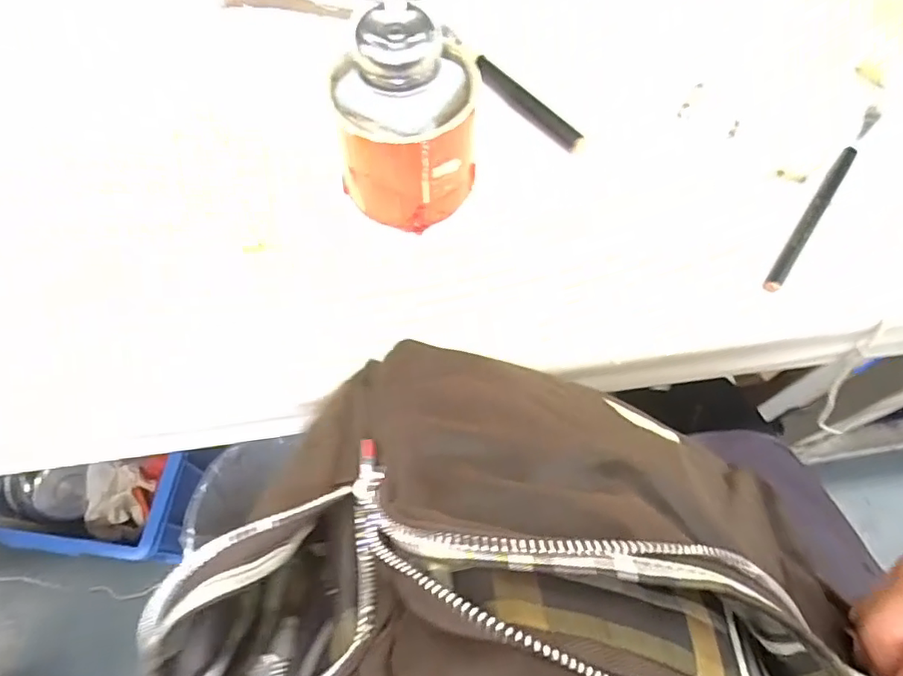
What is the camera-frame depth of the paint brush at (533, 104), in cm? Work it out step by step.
Edge pixels: (476, 64), (578, 146)
Physical size parallel to the image plane ≈ 8.5 cm
Size in the image = √((578 - 476)² + (146 - 64)²) = 131 px
Focal length ≈ 580 px
Distance = focal length · physical size / size in the image = 580 · 8.5 / 131 = 37.6 cm
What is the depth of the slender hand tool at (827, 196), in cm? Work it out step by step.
Edge pixels: (877, 106), (767, 291)
Physical size parallel to the image plane ≈ 12.2 cm
Size in the image = √((877 - 767)² + (291 - 106)²) = 215 px
Distance = focal length · physical size / size in the image = 580 · 12.2 / 215 = 32.9 cm
